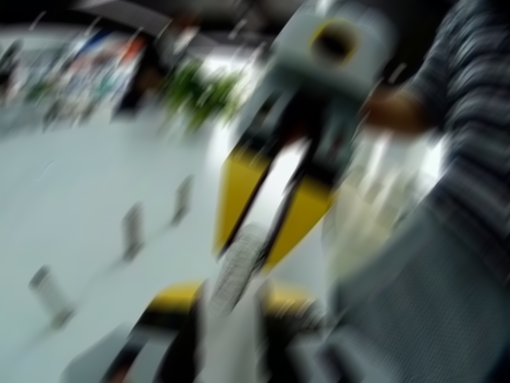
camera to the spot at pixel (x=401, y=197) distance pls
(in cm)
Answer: It's about 327.0 cm away.
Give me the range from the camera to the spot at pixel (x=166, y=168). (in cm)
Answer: It's 45.2 cm away.
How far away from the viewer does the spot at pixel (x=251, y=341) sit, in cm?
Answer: It's 14.7 cm away.
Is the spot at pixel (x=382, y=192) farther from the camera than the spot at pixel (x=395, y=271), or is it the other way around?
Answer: The spot at pixel (x=382, y=192) sits farther back.
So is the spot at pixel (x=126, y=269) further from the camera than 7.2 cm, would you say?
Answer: Yes.
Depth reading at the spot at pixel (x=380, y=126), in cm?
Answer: Depth: 25.4 cm.
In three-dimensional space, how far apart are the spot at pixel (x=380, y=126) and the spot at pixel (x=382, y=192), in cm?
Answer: Around 432.1 cm, point to point.
